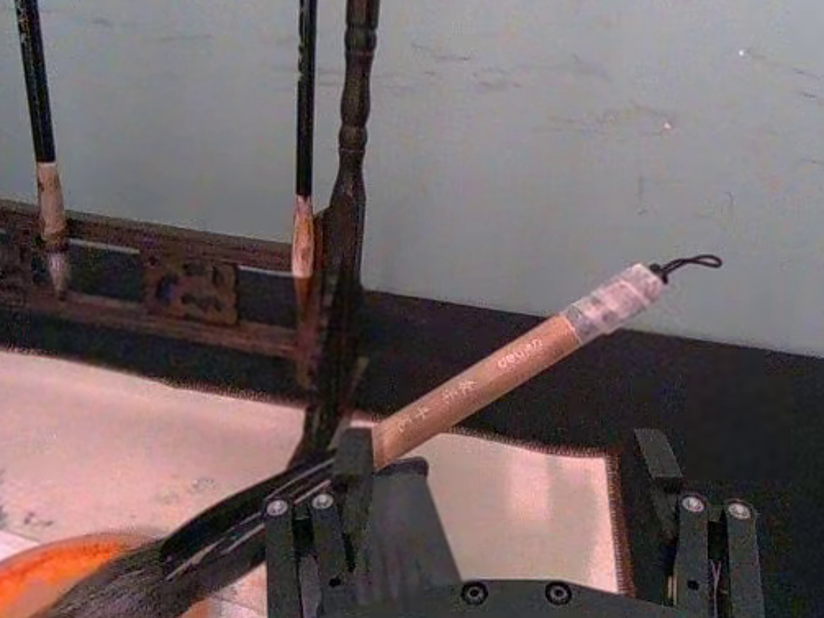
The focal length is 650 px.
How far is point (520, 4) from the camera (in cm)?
41.6
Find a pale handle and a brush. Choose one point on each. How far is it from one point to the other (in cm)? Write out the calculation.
Pale handle: at (595, 317), depth ≈ 21.1 cm
Brush: at (143, 589), depth ≈ 18.7 cm
Offset across the image ≈ 15.7 cm
Depth offset = 21.1 - 18.7 = 2.4 cm
Distance = √(offset across the image² + depth offset²) = √(15.7² + 2.4²) = 15.9 cm
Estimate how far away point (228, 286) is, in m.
0.313
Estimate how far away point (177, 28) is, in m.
0.448
